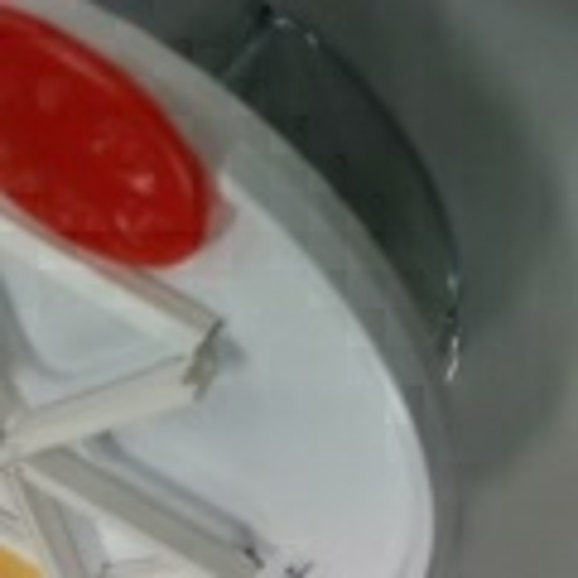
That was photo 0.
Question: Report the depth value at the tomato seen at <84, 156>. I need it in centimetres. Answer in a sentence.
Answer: As far as I can tell, the tomato seen at <84, 156> is 15.8 cm from the camera.

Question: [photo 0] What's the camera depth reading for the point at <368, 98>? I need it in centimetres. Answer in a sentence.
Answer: The point at <368, 98> sits 23.0 cm from the camera.

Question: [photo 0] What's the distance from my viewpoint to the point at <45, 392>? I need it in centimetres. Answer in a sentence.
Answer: The range from the camera to the point at <45, 392> is 22.4 cm.

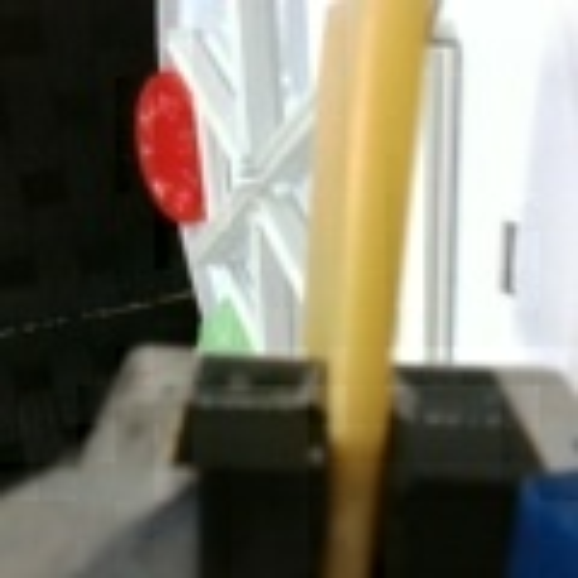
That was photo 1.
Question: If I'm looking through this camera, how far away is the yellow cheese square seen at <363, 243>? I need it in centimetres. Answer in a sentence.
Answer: The yellow cheese square seen at <363, 243> has a depth from the camera of 5.1 cm.

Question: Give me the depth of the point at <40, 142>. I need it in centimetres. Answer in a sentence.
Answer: In this image, the depth of the point at <40, 142> is roughly 61.4 cm.

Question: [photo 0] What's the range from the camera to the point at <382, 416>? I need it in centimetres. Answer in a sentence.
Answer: Looking through the camera, the point at <382, 416> is about 18.6 cm away.

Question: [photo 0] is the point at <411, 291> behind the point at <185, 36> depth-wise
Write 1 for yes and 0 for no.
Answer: 1

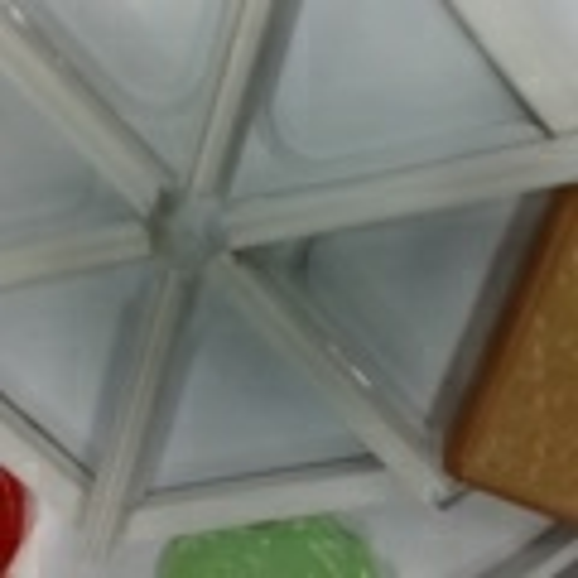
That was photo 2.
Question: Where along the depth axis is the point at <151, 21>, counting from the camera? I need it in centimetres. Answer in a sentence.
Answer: The camera sees the point at <151, 21> at a depth of 16.7 cm.

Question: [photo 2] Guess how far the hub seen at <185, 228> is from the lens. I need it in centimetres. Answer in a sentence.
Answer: Seen from the camera, the hub seen at <185, 228> lies at a depth of 16.3 cm.

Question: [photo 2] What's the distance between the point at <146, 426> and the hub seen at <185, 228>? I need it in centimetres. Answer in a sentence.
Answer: As the crow flies, the point at <146, 426> to the hub seen at <185, 228> is 5.6 cm.

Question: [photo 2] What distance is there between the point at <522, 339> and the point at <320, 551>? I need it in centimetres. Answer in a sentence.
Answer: Measured in 3D, the distance from the point at <522, 339> to the point at <320, 551> is 8.4 cm.

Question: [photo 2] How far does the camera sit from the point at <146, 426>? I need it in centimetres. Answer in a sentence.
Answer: The point at <146, 426> sits 18.7 cm from the camera.

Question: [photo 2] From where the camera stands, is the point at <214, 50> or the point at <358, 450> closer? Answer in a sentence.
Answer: Of the point at <214, 50> and the point at <358, 450>, nearest the camera position is the point at <214, 50>.

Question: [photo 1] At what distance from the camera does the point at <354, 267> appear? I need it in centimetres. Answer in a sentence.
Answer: Relative to the camera, the point at <354, 267> sits at a depth of 5.2 cm.

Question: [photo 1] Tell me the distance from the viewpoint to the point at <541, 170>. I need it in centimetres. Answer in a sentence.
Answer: The estimated depth of the point at <541, 170> from the camera is 13.4 cm.

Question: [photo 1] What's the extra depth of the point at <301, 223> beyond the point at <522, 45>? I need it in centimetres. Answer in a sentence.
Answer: From the viewpoint, the point at <301, 223> is farther than the point at <522, 45> by approximately 8.4 cm.

